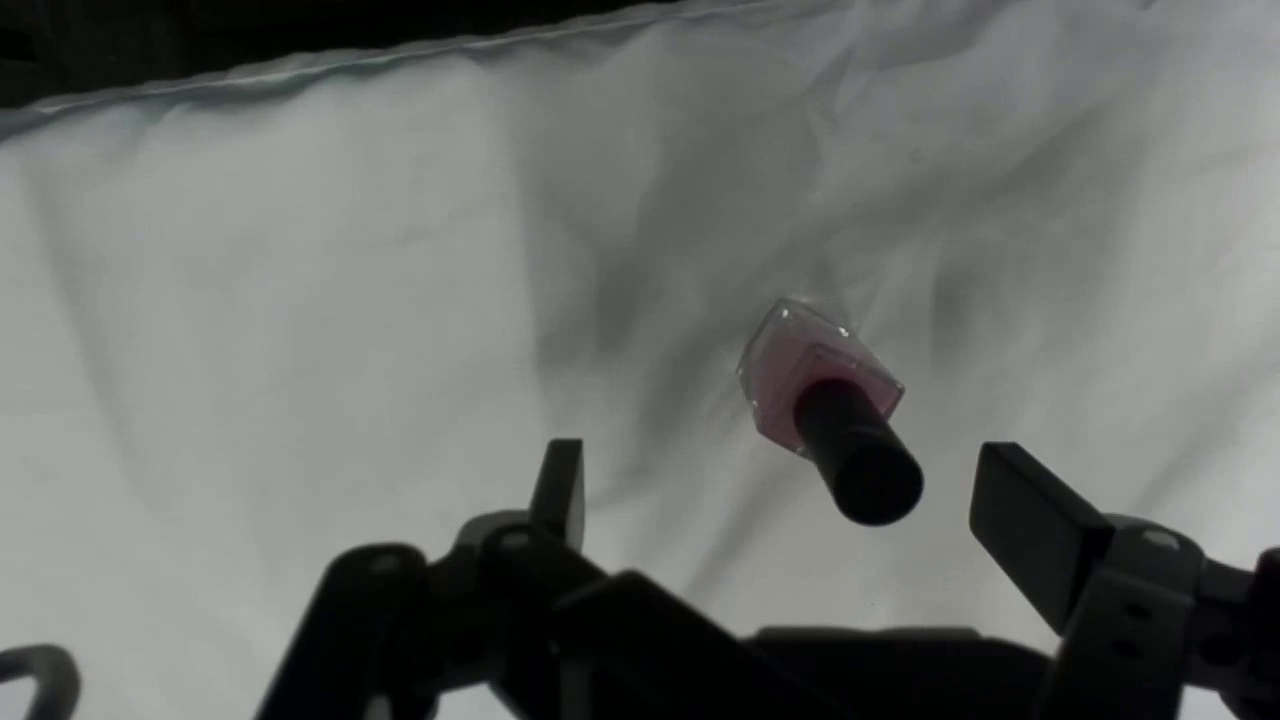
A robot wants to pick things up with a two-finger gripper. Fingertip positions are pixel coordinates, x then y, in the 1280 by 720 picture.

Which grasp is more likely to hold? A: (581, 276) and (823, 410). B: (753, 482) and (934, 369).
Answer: B

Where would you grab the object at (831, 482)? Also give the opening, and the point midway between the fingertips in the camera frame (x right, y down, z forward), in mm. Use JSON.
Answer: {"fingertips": [[761, 464], [915, 376]], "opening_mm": 40, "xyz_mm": [44, 13, 170]}

